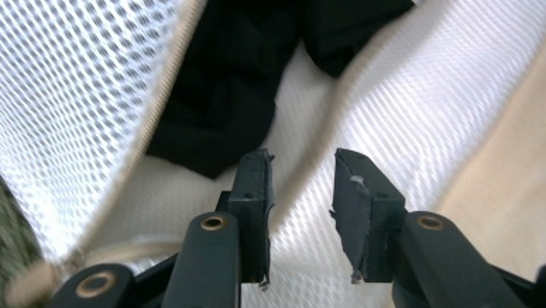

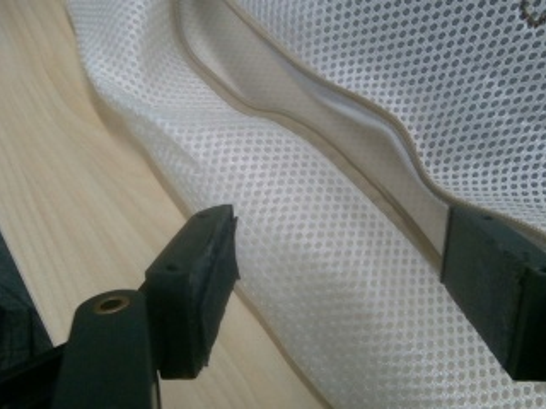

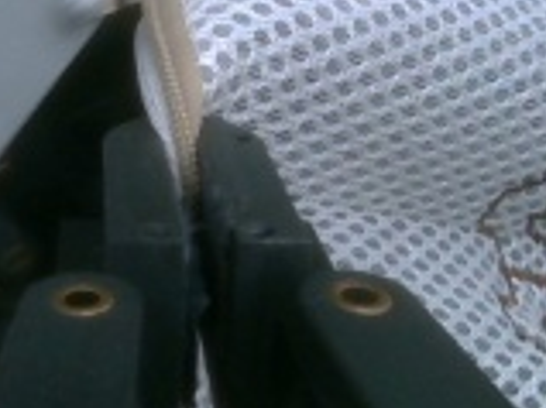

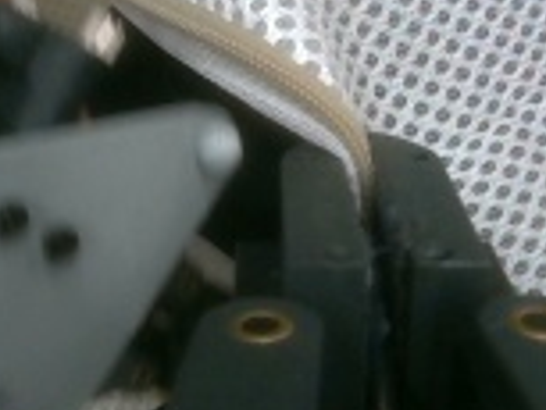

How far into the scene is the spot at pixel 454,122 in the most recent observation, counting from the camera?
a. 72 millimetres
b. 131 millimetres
b
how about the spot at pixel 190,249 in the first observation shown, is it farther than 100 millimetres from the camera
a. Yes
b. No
b
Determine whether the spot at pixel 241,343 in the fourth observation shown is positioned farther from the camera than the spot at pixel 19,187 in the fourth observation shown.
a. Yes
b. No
b
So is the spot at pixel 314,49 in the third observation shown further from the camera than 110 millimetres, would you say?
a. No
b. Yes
b
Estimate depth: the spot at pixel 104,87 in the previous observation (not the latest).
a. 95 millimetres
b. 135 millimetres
b
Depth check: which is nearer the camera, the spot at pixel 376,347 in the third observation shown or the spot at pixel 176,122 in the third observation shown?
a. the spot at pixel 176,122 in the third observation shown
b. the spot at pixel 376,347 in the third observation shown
b
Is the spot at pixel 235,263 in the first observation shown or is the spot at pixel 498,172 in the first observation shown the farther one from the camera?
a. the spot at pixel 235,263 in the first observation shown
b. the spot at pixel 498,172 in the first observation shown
b
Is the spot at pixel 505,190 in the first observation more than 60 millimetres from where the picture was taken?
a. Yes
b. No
a
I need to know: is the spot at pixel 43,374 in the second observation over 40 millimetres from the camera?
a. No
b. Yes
b
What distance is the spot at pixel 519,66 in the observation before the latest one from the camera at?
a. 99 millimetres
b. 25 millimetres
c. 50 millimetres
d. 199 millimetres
d
